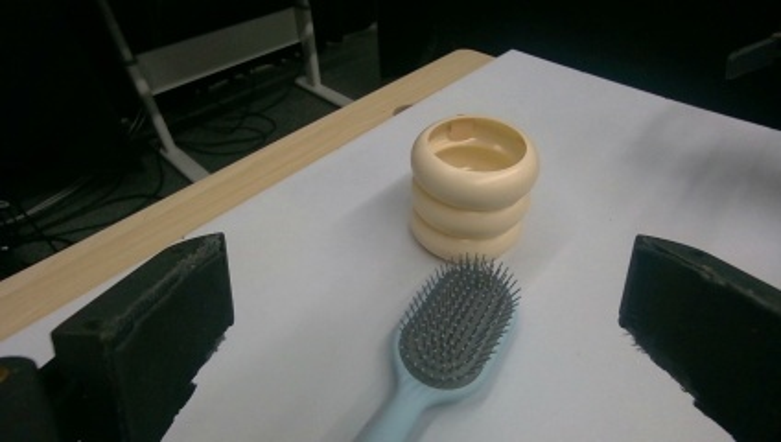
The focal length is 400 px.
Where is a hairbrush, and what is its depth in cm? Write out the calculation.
Position in the image: (459, 317)
Endpoints: (394, 333), (485, 378)
Size in the image = sqrt((485 - 394)**2 + (378 - 333)**2) = 102 px
True size ~ 7.0 cm
Distance = focal length * true size / size in the image = 400 * 7.0 / 102 = 27.5 cm
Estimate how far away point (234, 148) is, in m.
1.671
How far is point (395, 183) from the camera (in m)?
0.439
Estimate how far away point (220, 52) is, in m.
1.598
